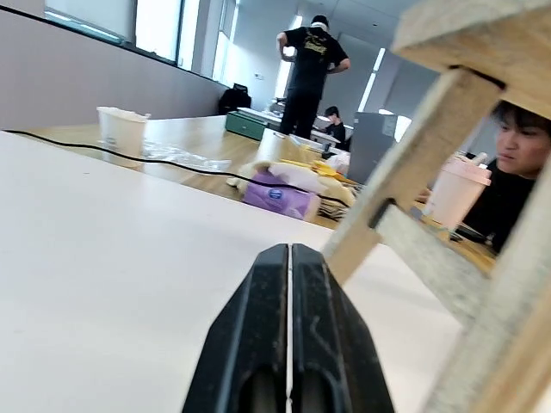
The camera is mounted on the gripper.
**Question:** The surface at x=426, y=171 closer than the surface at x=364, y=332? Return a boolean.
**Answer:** False

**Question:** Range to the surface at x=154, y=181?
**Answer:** The depth is 39.7 centimeters.

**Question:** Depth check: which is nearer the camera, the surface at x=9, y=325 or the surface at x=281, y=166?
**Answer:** The surface at x=9, y=325 is closer to the camera.

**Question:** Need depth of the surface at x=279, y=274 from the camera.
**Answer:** The surface at x=279, y=274 sits about 7.2 centimeters away.

